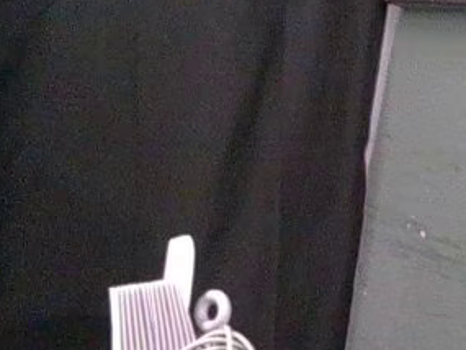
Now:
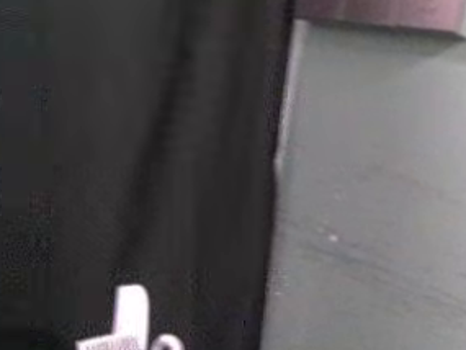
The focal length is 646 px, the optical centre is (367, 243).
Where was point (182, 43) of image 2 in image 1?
[271, 31]
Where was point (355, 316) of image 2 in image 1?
[445, 317]
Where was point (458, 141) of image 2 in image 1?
out of view
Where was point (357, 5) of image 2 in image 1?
out of view
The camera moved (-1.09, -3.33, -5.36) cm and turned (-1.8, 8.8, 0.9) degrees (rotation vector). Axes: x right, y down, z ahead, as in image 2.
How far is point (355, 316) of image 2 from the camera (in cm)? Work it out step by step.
In image 1: (445, 317)
Lens distortion: small
Corrected for the turn = (445, 317) rotated by (1.8, -8.8, -0.9) degrees = (346, 296)
Disparity in y = 296 - 316 = -20 px
Pixels from centre = 296 - 243 = 53 px
Depth = (focal length * move down - pixels from centre * move ahead) / disparity = (646 * (-3.33) - 53 * (-5.36)) / (-20) = (-2151.18 - (-284.08)) / (-20) = -1867.1 / (-20) = 93.4 cm
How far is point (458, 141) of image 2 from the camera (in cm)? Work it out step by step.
In image 1: out of view, so can't triangulate
Depth ~ 82.0 cm
